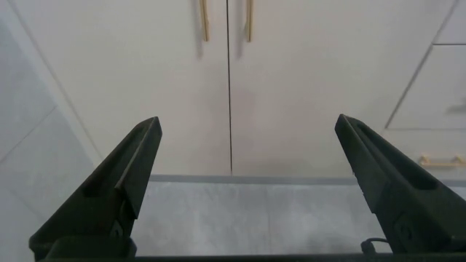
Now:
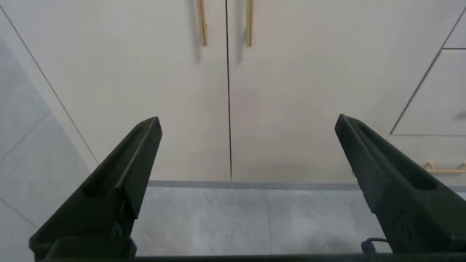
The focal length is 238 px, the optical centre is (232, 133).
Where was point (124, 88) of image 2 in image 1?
[128, 83]
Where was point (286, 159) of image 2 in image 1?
[285, 153]
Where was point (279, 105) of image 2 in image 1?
[278, 100]
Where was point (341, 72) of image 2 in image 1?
[337, 67]
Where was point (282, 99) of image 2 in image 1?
[280, 94]
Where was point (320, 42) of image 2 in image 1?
[317, 38]
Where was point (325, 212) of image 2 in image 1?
[323, 206]
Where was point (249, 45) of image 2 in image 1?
[249, 40]
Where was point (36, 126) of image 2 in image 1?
[43, 120]
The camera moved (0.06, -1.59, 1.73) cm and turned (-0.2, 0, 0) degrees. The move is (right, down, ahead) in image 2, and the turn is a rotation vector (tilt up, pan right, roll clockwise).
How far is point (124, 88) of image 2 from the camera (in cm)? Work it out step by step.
Match in image 1: (128, 83)
Lens distortion: small
Without the rotation = (128, 83) rotated by (0.2, 0, 0) degrees = (128, 82)
Disparity in y = 82 - 88 = -6 px, too small to triangulate
Estimated depth ≈ 51.4 cm
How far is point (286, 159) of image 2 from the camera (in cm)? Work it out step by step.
Match in image 1: (285, 153)
Lens distortion: small
Without the rotation = (285, 153) rotated by (0.2, 0, 0) degrees = (285, 152)
Disparity in y = 152 - 159 = -7 px, too small to triangulate
Estimated depth ≈ 66.1 cm
